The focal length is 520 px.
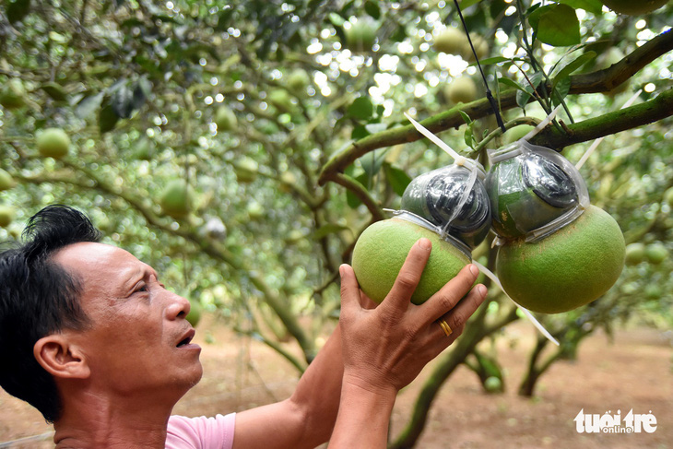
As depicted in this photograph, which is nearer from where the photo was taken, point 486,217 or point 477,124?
point 486,217

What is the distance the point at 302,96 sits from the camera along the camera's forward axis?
3.64m

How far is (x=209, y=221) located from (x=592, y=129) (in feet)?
10.6

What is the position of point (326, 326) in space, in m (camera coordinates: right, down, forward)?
(-0.17, 1.77, 9.01)

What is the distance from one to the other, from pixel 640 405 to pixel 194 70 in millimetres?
6300

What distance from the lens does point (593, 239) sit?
36.2 inches

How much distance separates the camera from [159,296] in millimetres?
1209

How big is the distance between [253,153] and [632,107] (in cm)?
415

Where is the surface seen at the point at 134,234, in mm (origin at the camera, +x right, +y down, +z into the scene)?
(-1937, 97, 4980)

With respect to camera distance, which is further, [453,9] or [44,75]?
[44,75]

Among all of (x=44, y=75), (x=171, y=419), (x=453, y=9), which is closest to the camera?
(x=171, y=419)

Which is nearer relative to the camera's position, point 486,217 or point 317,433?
point 486,217

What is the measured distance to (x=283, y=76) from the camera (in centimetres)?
451

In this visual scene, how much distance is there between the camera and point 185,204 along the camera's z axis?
316 centimetres

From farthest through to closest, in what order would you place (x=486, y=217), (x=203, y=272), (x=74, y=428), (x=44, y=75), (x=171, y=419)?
(x=203, y=272) > (x=44, y=75) > (x=171, y=419) > (x=74, y=428) > (x=486, y=217)

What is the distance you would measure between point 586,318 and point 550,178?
15.1ft

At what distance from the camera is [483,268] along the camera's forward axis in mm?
1067

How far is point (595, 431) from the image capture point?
5125 millimetres

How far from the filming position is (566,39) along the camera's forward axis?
39.6 inches

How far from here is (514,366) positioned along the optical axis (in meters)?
9.00

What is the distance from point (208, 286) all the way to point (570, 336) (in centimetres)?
410

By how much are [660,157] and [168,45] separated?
12.2ft

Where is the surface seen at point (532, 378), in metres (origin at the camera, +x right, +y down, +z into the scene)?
(2.37, 1.86, 6.29)
